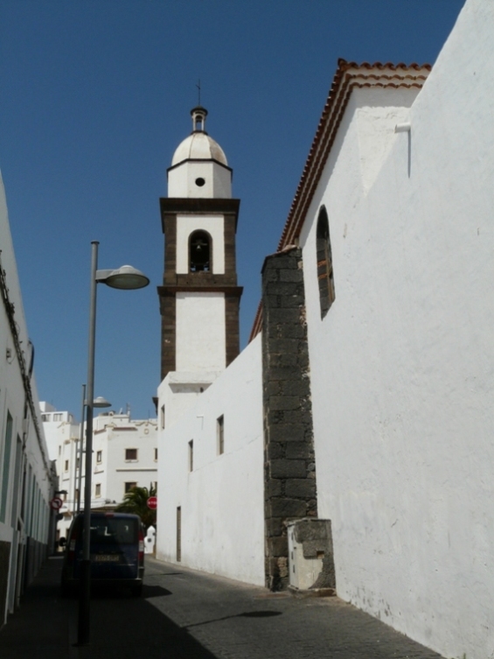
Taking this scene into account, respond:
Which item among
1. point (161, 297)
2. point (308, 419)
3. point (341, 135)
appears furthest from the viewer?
point (161, 297)

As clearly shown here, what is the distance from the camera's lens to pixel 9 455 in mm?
9695

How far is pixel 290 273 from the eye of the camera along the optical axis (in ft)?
41.6

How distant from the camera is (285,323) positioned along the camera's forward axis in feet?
40.6

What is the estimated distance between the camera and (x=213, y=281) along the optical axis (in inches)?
1155

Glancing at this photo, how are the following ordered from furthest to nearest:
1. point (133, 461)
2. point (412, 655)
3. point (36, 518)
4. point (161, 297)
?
point (133, 461)
point (161, 297)
point (36, 518)
point (412, 655)

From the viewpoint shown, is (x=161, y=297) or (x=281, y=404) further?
(x=161, y=297)

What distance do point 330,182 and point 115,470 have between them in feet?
133

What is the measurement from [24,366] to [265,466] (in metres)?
4.21

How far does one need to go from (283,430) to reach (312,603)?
9.60 feet

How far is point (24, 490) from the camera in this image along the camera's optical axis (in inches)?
495

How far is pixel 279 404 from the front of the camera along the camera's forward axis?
12.0 meters

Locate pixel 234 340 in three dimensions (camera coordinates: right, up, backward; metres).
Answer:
(-0.47, -0.40, -28.58)

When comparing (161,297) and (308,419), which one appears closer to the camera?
(308,419)

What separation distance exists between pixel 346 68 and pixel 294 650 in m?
6.96

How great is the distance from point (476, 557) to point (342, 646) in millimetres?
1836

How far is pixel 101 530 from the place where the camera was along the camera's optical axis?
1312 centimetres

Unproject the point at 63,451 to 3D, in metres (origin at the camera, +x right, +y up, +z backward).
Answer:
(-14.90, -9.86, -60.12)

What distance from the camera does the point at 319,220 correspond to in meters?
11.4

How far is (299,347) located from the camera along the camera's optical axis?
40.2 feet

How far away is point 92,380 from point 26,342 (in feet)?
9.75

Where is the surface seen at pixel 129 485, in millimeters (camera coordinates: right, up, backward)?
(-7579, -10068, -47938)

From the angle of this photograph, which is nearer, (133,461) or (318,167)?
(318,167)
